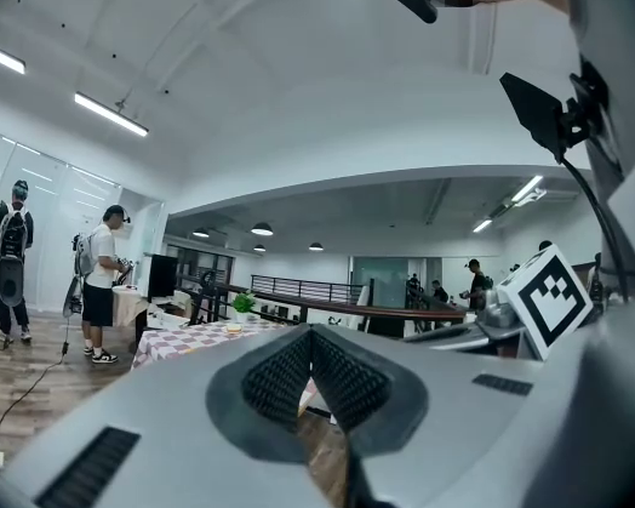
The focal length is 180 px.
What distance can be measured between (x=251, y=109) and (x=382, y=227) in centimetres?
518.4

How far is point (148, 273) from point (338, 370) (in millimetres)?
2052

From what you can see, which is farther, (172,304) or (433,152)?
(172,304)

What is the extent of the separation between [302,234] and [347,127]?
5.02 metres

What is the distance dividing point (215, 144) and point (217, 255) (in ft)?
14.53

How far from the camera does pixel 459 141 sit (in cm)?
120.4

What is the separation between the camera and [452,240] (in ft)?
17.58

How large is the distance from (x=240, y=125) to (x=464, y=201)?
19.060 feet

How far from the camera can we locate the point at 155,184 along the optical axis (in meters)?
2.77

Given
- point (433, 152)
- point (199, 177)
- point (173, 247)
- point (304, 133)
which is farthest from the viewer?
point (173, 247)

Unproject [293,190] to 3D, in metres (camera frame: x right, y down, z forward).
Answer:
(-0.268, -0.720, 1.990)

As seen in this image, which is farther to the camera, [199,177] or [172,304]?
[199,177]

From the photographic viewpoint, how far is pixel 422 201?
4626mm

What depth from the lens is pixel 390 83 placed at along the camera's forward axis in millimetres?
1498

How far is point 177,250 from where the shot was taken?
18.275ft

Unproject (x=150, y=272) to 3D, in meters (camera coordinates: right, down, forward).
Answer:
(-1.542, 0.210, 1.335)

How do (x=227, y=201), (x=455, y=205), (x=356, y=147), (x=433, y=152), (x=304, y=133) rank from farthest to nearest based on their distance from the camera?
(x=455, y=205) → (x=227, y=201) → (x=304, y=133) → (x=356, y=147) → (x=433, y=152)

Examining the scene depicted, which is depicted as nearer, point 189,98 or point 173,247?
point 189,98

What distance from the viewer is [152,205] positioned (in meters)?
2.96

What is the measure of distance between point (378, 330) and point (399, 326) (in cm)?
59.8

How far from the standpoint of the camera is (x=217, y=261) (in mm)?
6290

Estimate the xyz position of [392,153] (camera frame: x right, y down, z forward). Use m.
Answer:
(0.694, -0.904, 1.459)

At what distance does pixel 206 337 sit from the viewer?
99.8 centimetres
